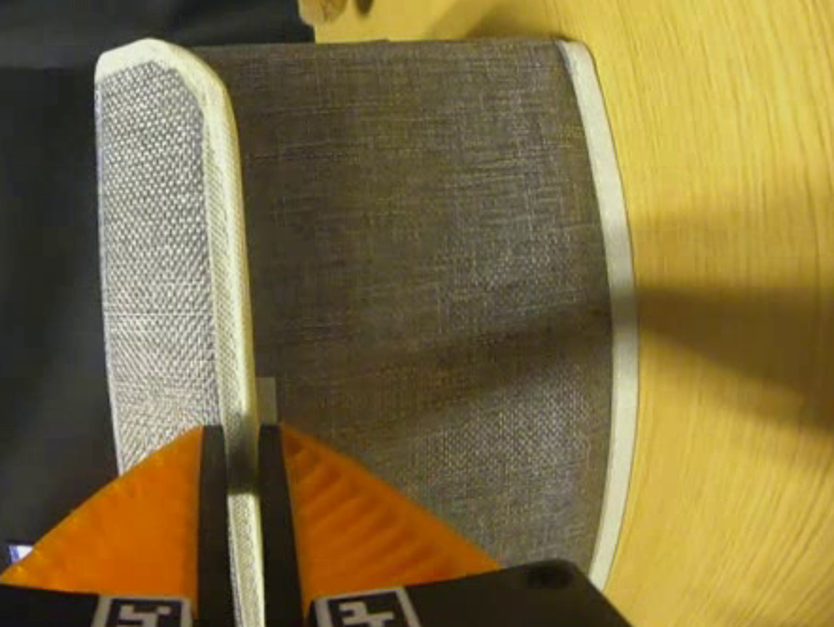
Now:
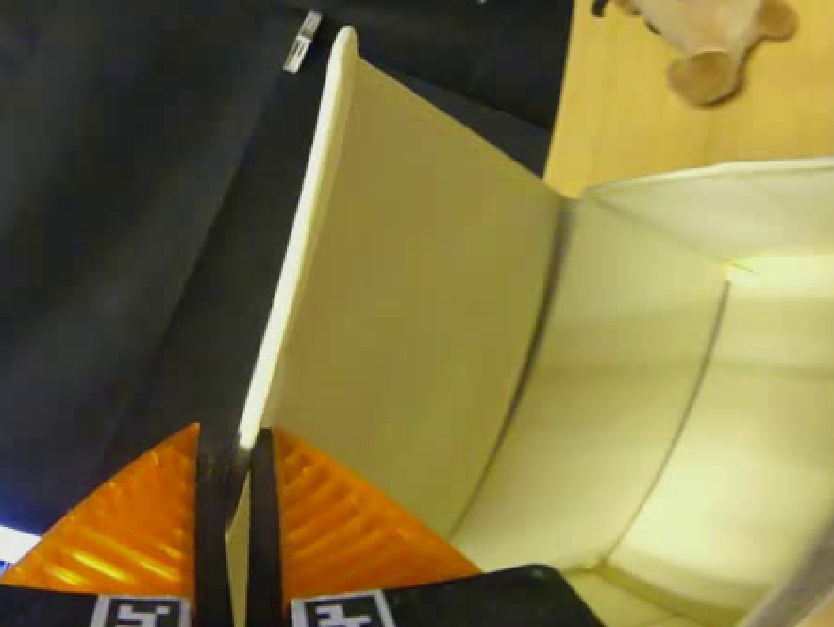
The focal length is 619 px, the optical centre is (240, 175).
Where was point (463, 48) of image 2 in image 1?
[281, 30]
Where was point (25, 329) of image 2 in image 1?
[42, 392]
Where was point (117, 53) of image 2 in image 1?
[14, 149]
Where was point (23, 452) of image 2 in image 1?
[88, 493]
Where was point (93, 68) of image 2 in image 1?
[1, 168]
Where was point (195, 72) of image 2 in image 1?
[77, 141]
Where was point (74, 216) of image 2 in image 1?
[38, 289]
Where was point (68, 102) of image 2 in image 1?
out of view
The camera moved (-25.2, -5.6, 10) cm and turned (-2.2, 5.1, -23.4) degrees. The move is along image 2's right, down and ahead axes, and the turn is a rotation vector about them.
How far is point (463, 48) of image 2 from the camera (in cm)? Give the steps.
In image 1: (281, 30)
Lens distortion: too large to triangulate
Estimated depth ≈ 90.1 cm
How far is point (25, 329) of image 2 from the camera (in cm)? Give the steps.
In image 1: (42, 392)
Lens distortion: too large to triangulate
Estimated depth ≈ 87.6 cm
